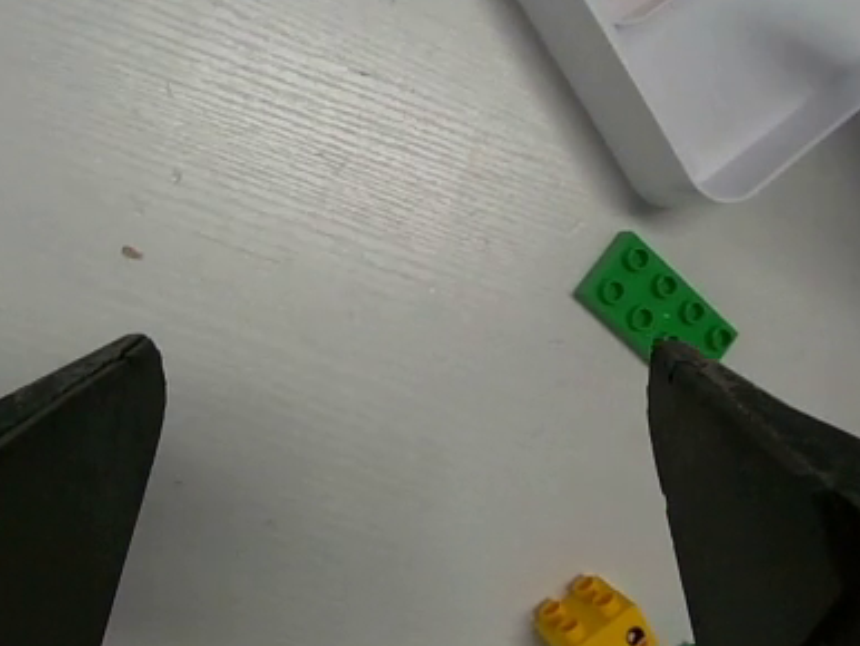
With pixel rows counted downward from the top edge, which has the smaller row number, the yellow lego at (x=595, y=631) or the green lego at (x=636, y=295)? the green lego
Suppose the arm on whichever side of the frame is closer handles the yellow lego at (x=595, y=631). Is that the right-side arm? yes
